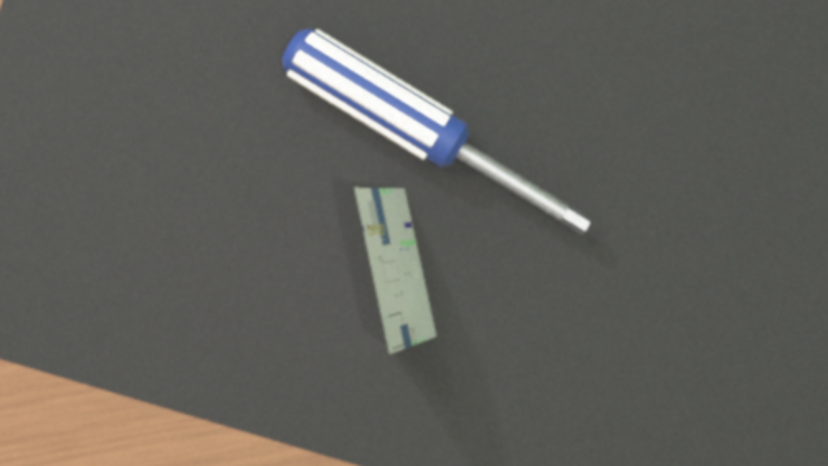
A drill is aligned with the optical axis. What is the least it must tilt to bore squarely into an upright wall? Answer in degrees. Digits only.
87
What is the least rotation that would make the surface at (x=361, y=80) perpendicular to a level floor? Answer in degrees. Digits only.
82
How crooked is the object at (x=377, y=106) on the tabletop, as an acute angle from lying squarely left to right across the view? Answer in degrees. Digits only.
32
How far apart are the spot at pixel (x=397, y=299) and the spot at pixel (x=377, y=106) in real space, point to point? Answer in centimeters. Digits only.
7
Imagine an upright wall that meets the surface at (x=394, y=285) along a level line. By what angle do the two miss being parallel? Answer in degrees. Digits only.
18
